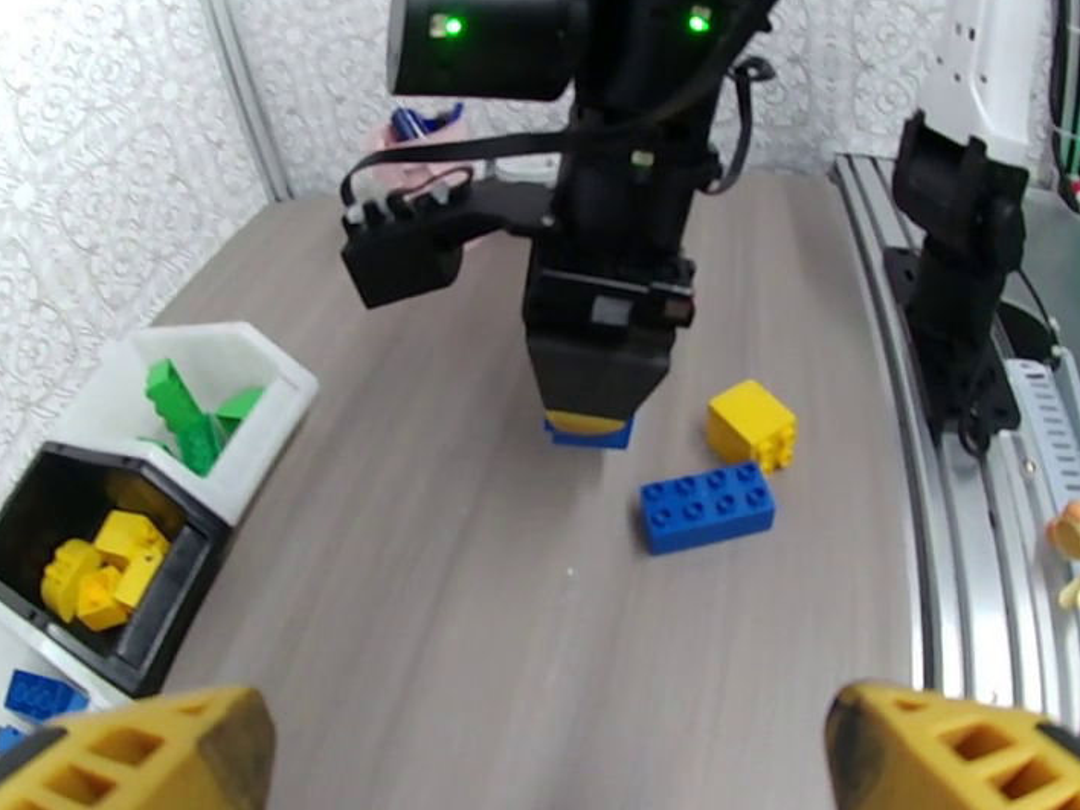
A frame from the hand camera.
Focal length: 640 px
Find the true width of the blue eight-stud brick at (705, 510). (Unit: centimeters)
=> ~3.6 cm
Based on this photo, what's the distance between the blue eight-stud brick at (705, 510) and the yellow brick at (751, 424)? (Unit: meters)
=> ~0.052 m
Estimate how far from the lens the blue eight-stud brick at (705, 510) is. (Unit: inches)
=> ~11.6 in
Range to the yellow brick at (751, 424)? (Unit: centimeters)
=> ~31.2 cm
